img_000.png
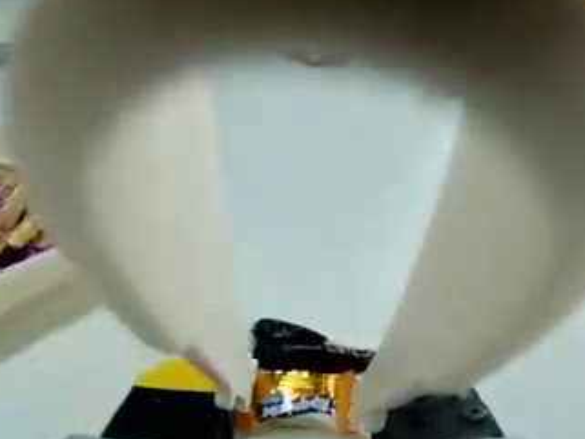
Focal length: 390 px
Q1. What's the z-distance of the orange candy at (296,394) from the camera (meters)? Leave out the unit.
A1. 0.125

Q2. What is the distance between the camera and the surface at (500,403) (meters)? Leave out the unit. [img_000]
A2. 0.138

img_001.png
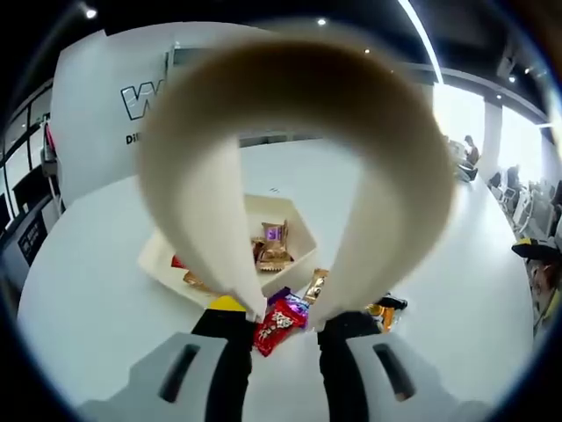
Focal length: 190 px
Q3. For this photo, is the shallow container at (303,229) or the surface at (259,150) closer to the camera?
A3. shallow container at (303,229)

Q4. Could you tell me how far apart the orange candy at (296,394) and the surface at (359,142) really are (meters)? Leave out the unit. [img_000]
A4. 0.338

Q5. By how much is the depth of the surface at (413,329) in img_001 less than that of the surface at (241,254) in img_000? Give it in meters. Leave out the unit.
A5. 0.099

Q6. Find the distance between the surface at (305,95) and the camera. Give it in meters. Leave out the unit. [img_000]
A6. 0.585

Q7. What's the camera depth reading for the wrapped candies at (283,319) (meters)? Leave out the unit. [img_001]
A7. 0.128

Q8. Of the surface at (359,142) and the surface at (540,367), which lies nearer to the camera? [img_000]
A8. surface at (540,367)

